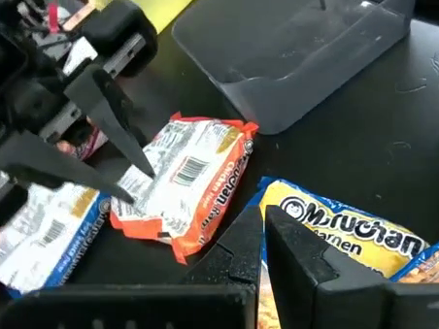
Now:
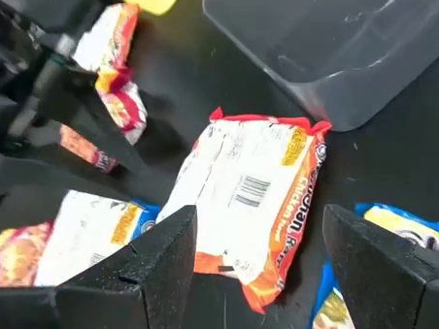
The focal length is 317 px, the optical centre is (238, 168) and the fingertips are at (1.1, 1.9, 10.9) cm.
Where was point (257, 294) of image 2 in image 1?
[182, 246]
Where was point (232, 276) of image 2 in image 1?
[168, 242]
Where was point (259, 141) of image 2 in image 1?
[203, 135]
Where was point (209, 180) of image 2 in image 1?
[160, 162]
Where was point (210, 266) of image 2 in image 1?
[151, 232]
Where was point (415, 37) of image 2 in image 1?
[315, 64]
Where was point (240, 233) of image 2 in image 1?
[176, 200]
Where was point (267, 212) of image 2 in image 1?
[199, 185]
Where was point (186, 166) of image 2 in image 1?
[144, 152]
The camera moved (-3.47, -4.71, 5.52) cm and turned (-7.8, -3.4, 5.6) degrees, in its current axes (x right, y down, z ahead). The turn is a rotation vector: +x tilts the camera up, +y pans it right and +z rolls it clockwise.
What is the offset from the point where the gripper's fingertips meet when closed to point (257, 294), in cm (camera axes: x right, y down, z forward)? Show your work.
In image 1: (182, 246)
Lens distortion: small
With the camera's turn undone = (182, 246) rotated by (7.8, 3.4, -5.6) degrees = (208, 205)
Parallax in y = 205 - 294 = -89 px
Pixels from centre = 205 - 168 = 37 px
Depth = (focal length · move down - pixels from centre · move ahead) / parallax = (317 · (-4.71) - 37 · 5.52) / (-89) = (-1493.07 - 204.24) / (-89) = -1697.31 / (-89) = 19.1 cm
Right of the camera = (x - centre x) · depth / focal length = (257 - 238) · 19.1 / 317 = 1.1 cm
Down from the camera = (y - centre y) · depth / focal length = (294 - 168) · 19.1 / 317 = 7.6 cm
Offset = (right, down, depth) - fingertips = (1.1, 7.6, 19.1) - (1.1, 1.9, 10.9) = (0.0, 5.7, 8.2) cm
Would closing now pinch that exact spot? no
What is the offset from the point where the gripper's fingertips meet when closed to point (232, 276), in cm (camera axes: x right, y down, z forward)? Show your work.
In image 1: (168, 242)
Lens distortion: small
With the camera's turn undone = (168, 242) rotated by (7.8, 3.4, -5.6) degrees = (194, 202)
Parallax in y = 202 - 276 = -74 px
Pixels from centre = 202 - 168 = 34 px
Depth = (focal length · move down - pixels from centre · move ahead) / parallax = (317 · (-4.71) - 34 · 5.52) / (-74) = (-1493.07 - 187.68) / (-74) = -1680.75 / (-74) = 22.7 cm
Right of the camera = (x - centre x) · depth / focal length = (232 - 238) · 22.7 / 317 = -0.4 cm
Down from the camera = (y - centre y) · depth / focal length = (276 - 168) · 22.7 / 317 = 7.7 cm
Offset = (right, down, depth) - fingertips = (-0.4, 7.7, 22.7) - (1.1, 1.9, 10.9) = (-1.5, 5.8, 11.8) cm
Would closing now pinch that exact spot? no
